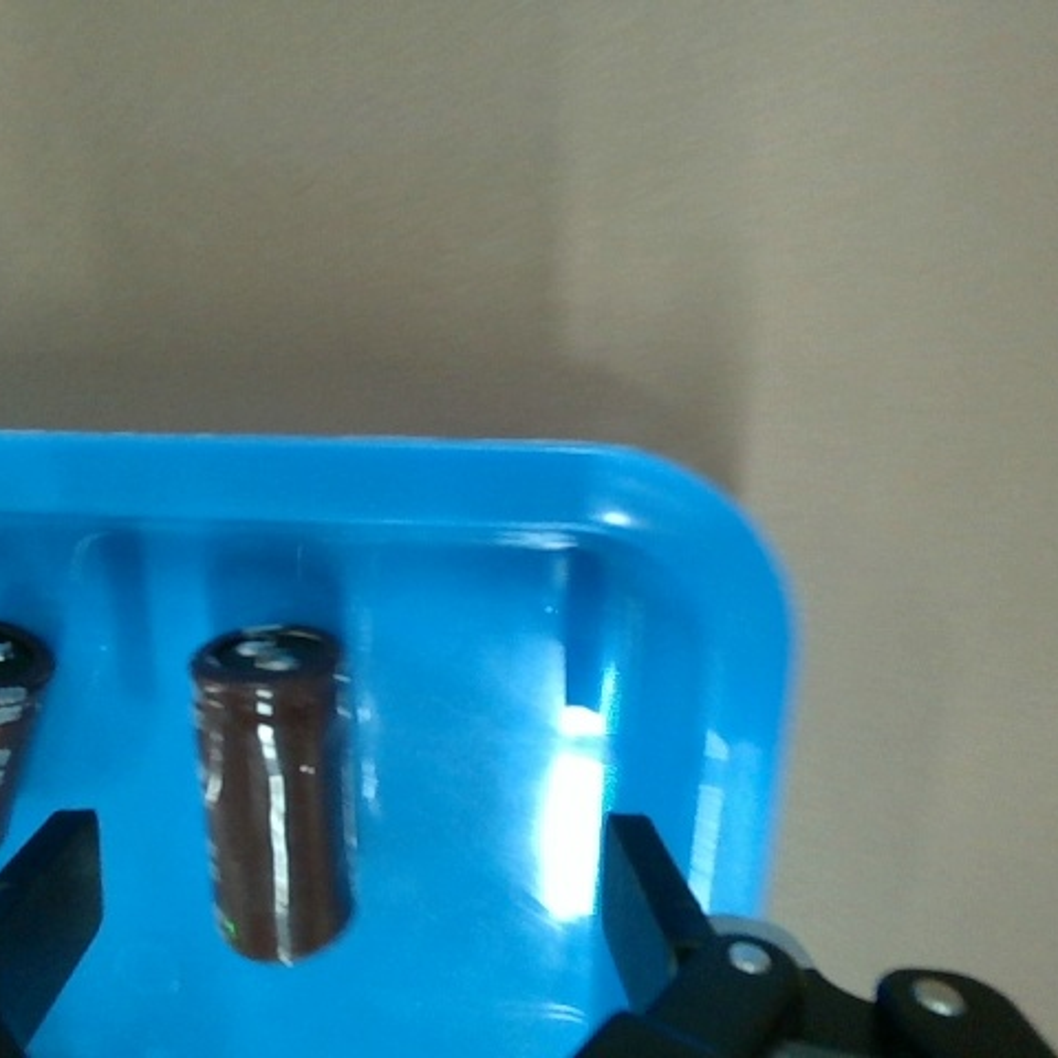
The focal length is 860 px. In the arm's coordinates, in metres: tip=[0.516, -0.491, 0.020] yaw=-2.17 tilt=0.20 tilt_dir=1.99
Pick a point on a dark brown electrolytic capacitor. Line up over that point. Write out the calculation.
Dark brown electrolytic capacitor: pixel (274, 790)
Going straight down, the gripper lands at: (371, 790)
Offset right in the picture ≈ -0.013 m
Offset up in the picture ≈ 0.016 m
Picture right, in the arm's axes = (cos(yaw), sin(yaw)) = (cos(-2.17), sin(-2.17)) = (-0.564, -0.826)
Picture up, in the arm's axes = (-sin(yaw), cos(yaw)) = (0.826, -0.564)
Move = offset right × picture right + offset up × picture up = -0.013 × (-0.564, -0.826) + 0.016 × (0.826, -0.564) = (0.021, 0.002) m
Goal = tip + move = (0.516, -0.491) + (0.021, 0.002) = (0.537, -0.489) m
Length of the move = √(0.021² + 0.002²) = 0.021 m
Lined up to begin with (within 0.02 m)? 0.021 ≥ 0.02, so no
